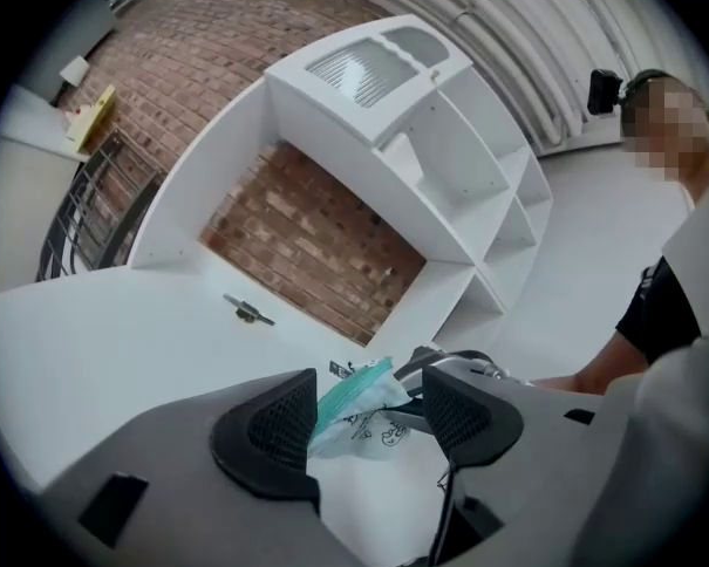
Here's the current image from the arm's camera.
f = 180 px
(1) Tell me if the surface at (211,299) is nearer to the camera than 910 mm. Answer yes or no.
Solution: yes
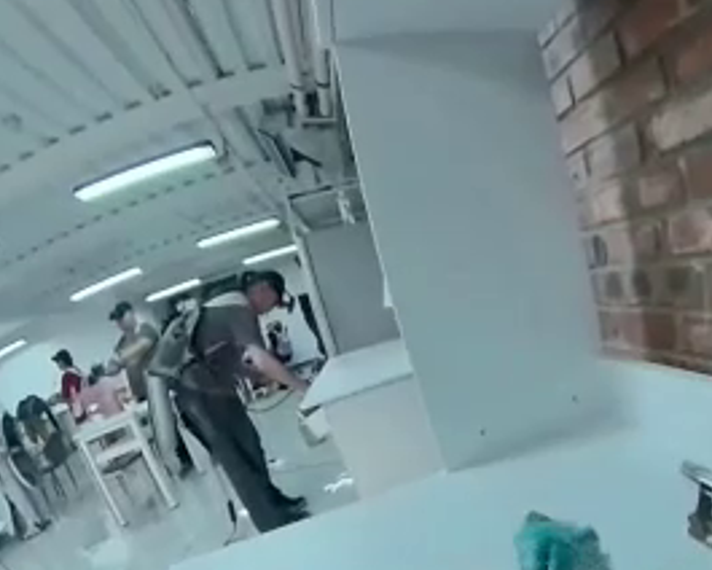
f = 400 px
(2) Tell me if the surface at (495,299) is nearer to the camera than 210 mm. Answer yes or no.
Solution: no
